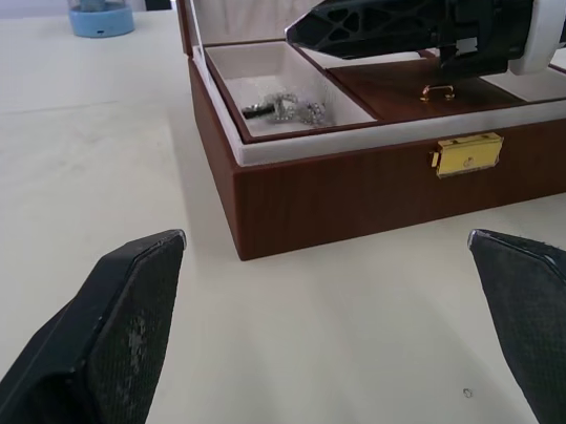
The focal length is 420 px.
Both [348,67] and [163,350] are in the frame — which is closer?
[163,350]

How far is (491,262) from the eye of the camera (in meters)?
0.089

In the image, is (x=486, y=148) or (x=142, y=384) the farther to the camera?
(x=486, y=148)

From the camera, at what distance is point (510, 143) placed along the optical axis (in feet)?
0.675

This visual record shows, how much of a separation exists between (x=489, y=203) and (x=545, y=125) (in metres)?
0.049

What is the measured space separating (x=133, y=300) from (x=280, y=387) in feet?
0.304

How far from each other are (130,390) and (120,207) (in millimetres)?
182

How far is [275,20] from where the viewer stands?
1.066 ft

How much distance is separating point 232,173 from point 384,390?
10.0 cm

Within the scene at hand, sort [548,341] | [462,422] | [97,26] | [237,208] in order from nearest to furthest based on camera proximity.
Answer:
[548,341] < [462,422] < [237,208] < [97,26]

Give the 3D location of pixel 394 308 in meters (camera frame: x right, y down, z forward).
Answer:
(0.047, 0.040, 0.175)

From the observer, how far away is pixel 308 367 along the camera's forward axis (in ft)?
0.500

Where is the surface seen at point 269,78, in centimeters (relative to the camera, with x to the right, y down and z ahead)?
(-1.1, -10.3, 31.8)

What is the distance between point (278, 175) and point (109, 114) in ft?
0.730

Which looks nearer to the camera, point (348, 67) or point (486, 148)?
point (486, 148)

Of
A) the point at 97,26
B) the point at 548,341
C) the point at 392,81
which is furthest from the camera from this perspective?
the point at 97,26

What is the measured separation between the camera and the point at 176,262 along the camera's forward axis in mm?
95

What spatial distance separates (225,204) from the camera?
218 millimetres

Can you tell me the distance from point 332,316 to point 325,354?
0.019 metres

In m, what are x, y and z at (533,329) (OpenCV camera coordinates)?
(0.046, 0.021, 0.074)

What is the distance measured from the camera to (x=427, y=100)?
0.677ft

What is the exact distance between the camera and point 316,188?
0.187 m

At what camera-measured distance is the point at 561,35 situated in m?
0.168
